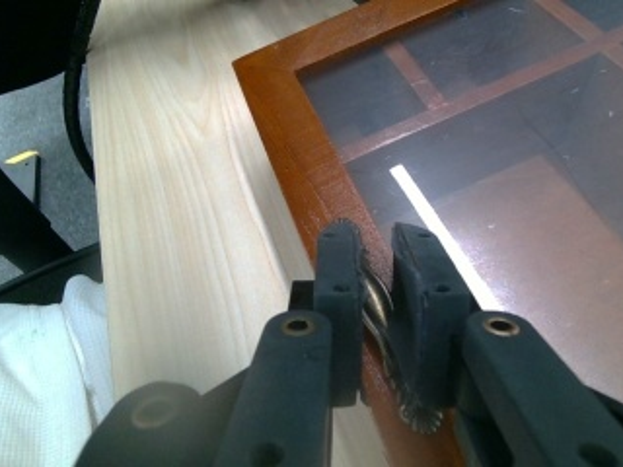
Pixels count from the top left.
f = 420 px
### what is distance of the white sleeve near (2, 390) to the camera
Answer in cm. No need to be exact.
27 centimetres

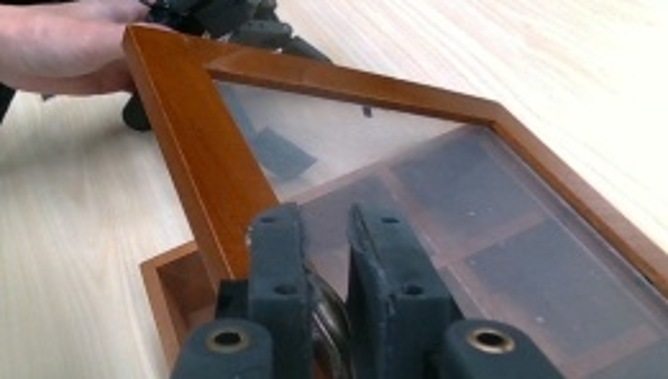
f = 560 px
### what is distance of the surface at (646, 208) to the camera
Answer in cm. No need to be exact.
32 centimetres

